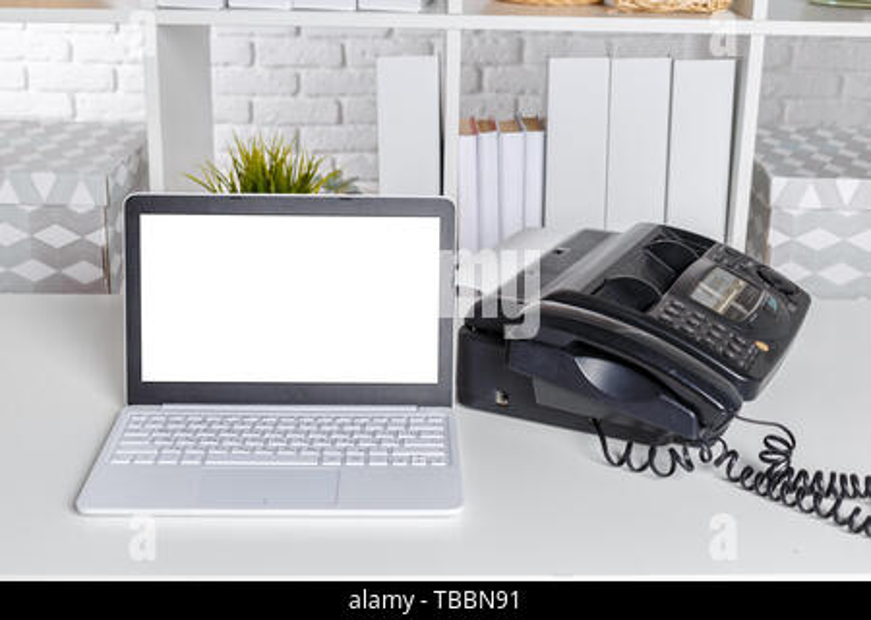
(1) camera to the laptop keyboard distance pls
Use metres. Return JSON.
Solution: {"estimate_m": 1.48}
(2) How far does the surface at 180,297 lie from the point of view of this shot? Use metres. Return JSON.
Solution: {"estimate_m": 1.54}
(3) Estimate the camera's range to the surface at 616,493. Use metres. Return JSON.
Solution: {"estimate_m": 1.43}
